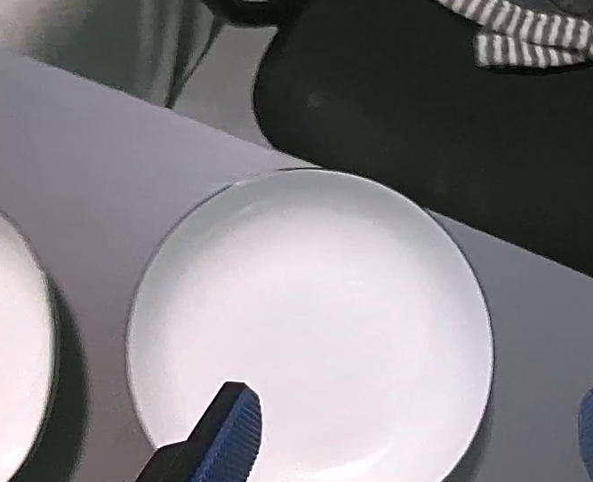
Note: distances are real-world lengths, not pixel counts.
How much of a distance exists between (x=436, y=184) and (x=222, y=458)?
0.487m

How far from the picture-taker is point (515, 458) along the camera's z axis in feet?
0.841

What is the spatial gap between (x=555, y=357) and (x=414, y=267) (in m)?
0.100

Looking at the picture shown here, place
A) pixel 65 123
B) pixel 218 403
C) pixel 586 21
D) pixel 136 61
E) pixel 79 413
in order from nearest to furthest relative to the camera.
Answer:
pixel 218 403, pixel 79 413, pixel 65 123, pixel 586 21, pixel 136 61

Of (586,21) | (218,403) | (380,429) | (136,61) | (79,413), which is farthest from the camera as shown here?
(136,61)

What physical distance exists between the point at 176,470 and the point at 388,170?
497 millimetres

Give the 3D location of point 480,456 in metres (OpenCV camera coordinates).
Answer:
(0.093, 0.114, 0.258)

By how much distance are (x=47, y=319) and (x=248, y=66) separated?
0.982 metres

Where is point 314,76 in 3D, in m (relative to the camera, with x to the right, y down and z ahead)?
(0.015, -0.182, 0.588)

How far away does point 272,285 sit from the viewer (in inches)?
10.70

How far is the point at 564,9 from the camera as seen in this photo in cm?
57.1

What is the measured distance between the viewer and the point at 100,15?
2.690 feet

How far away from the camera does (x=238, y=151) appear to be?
12.39 inches

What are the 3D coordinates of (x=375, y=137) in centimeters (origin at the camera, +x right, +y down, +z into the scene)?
(8.1, -10.9, 56.4)

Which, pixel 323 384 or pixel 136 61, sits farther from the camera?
pixel 136 61

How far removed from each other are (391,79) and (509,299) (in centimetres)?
36.9

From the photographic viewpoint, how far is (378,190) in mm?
252

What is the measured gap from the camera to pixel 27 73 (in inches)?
13.51

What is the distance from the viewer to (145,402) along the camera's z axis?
0.240m

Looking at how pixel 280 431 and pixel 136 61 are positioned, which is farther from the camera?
pixel 136 61

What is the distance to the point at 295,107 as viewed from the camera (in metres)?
0.583

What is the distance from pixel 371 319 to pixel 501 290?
7.9 cm

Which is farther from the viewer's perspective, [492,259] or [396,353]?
[492,259]
